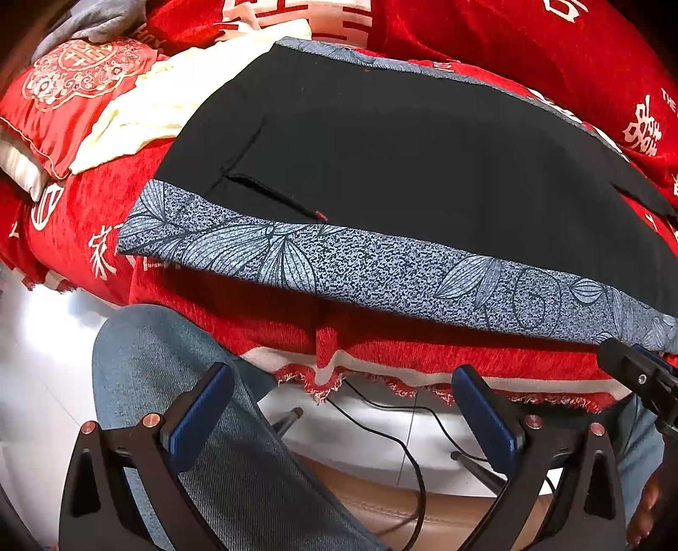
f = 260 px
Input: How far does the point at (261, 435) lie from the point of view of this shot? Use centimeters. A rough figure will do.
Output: 15 cm
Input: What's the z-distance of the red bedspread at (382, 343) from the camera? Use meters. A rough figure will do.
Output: 0.20 m
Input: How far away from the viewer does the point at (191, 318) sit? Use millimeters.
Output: 196 mm
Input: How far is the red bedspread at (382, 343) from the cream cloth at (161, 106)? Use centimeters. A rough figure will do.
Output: 39 cm
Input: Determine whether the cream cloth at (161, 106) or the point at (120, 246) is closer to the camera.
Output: the point at (120, 246)
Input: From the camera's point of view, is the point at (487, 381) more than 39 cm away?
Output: no
